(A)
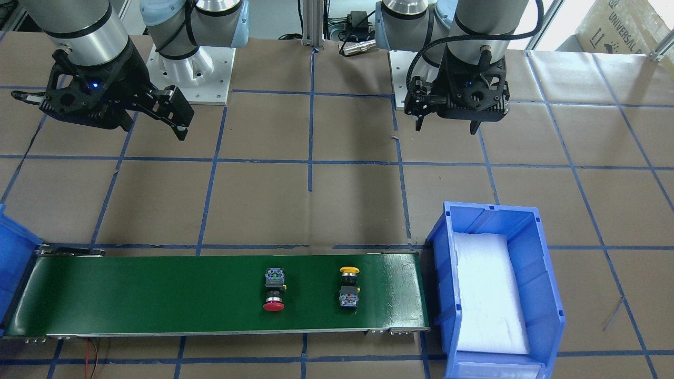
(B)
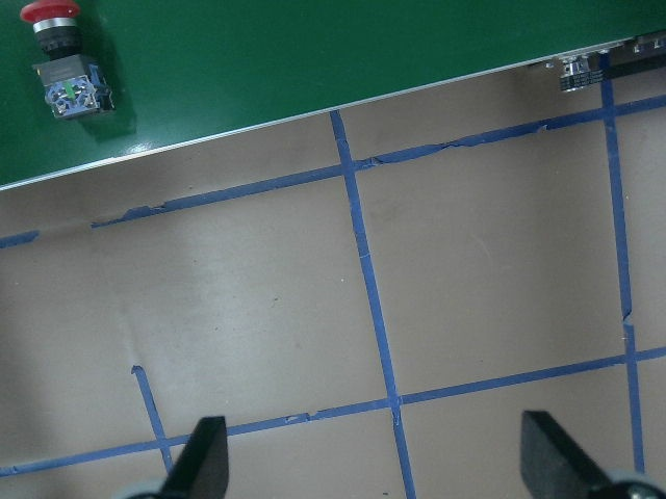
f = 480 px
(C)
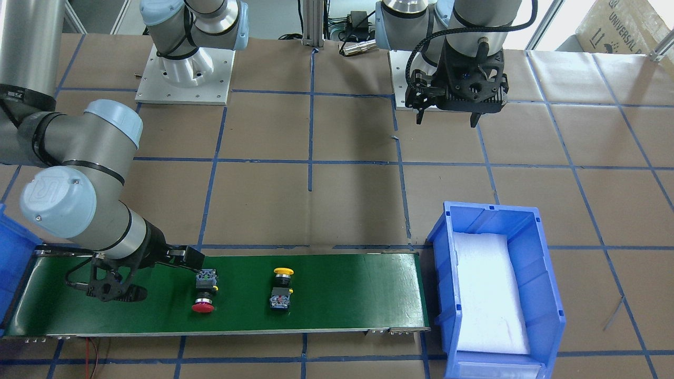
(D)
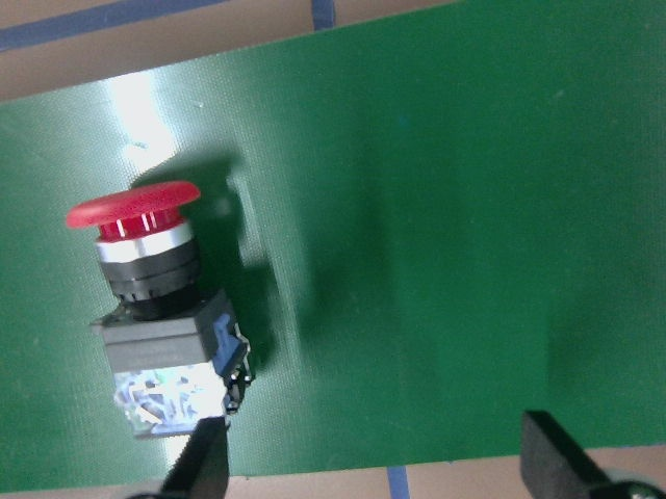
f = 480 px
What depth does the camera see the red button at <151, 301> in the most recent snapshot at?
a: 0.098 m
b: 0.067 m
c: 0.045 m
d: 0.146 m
d: 0.146 m
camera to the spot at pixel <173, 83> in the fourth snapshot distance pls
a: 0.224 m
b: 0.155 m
b: 0.155 m
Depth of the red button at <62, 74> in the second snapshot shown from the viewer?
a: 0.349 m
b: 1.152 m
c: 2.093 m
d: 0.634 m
a: 0.349 m
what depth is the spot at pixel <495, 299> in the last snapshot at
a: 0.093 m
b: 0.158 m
b: 0.158 m
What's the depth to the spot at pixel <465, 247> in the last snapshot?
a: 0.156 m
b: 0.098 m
a: 0.156 m
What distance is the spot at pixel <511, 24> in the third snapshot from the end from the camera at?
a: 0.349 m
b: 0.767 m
a: 0.349 m
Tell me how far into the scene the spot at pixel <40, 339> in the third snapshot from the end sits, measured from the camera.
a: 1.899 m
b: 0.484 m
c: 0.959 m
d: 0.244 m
b: 0.484 m
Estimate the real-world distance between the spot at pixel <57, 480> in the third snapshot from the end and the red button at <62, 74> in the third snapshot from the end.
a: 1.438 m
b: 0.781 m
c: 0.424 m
c: 0.424 m
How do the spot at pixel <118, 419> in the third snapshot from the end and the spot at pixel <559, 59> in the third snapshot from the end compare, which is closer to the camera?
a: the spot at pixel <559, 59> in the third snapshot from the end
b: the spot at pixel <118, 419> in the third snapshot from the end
a: the spot at pixel <559, 59> in the third snapshot from the end
